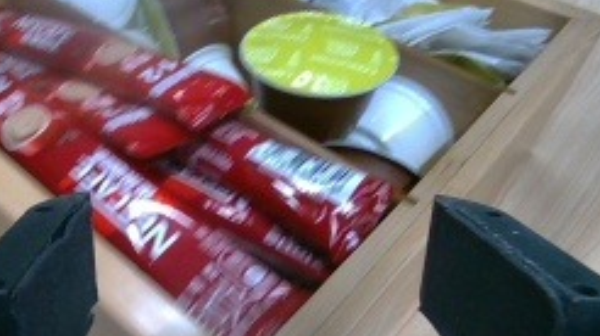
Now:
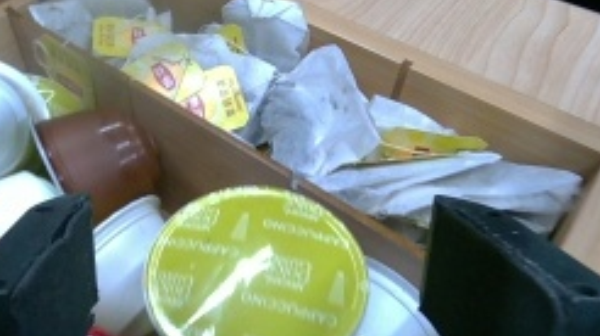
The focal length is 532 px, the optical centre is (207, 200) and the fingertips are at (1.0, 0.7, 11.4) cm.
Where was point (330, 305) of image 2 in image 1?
[371, 65]
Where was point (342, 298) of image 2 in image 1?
[378, 63]
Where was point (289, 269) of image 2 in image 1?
[343, 47]
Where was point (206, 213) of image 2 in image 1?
[282, 22]
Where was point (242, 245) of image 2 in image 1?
[310, 35]
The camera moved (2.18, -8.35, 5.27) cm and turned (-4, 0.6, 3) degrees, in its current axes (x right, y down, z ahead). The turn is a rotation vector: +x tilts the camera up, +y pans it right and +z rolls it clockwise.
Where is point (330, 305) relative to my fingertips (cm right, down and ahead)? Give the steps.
In image 1: (371, 65)
Lens distortion: small
With the camera's turn undone = (371, 65) rotated by (4, -0.6, -3) degrees = (360, 17)
Disparity in y = 17 − 305 = -288 px
Pixels from centre = 17 − 200 = -183 px
Depth = (focal length × move down − pixels from centre × move ahead) / disparity = (532 × (-8.35) − (-183) × 5.27) / (-288) = (-4442.2 − (-964.41)) / (-288) = -3477.79 / (-288) = 12.1 cm
Right of the camera = (x − centre x) × depth / focal length = (330 − 207) × 12.1 / 532 = 2.8 cm
Down from the camera = (y − centre y) × depth / focal length = (305 − 200) × 12.1 / 532 = 2.4 cm
From the fingertips = (right, down, depth) − fingertips = (2.8, 2.4, 12.1) − (1.0, 0.7, 11.4) = (1.8, 1.7, 0.7) cm
If I closed now, would that point be between the fingertips? no
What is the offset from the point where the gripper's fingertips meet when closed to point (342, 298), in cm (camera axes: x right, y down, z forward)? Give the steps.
In image 1: (378, 63)
Lens distortion: small
With the camera's turn undone = (378, 63) rotated by (4, -0.6, -3) degrees = (367, 14)
Disparity in y = 14 − 298 = -284 px
Pixels from centre = 14 − 200 = -186 px
Depth = (focal length × move down − pixels from centre × move ahead) / disparity = (532 × (-8.35) − (-186) × 5.27) / (-284) = (-4442.2 − (-980.22)) / (-284) = -3461.98 / (-284) = 12.2 cm
Right of the camera = (x − centre x) × depth / focal length = (342 − 207) × 12.2 / 532 = 3.1 cm
Down from the camera = (y − centre y) × depth / focal length = (298 − 200) × 12.2 / 532 = 2.2 cm
From the fingertips = (right, down, depth) − fingertips = (3.1, 2.2, 12.2) − (1.0, 0.7, 11.4) = (2.1, 1.5, 0.8) cm
If I closed now, would that point be between the fingertips? maybe
